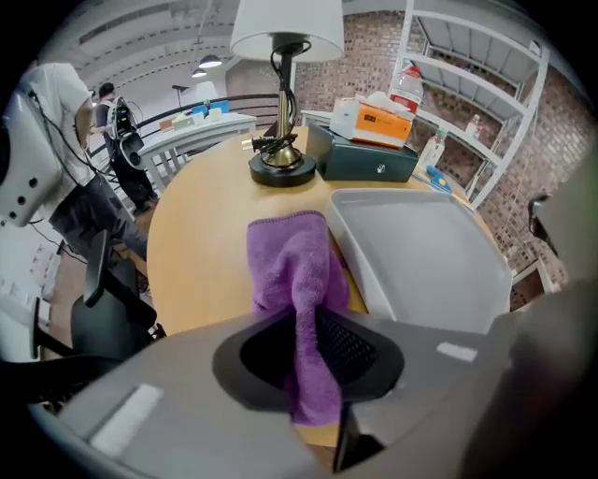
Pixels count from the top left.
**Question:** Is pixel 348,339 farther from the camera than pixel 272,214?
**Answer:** no

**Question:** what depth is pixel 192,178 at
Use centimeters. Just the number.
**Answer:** 24.6

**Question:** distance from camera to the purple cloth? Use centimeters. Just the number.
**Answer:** 10.9

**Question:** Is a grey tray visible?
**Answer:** yes

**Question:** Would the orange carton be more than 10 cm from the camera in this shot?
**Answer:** yes

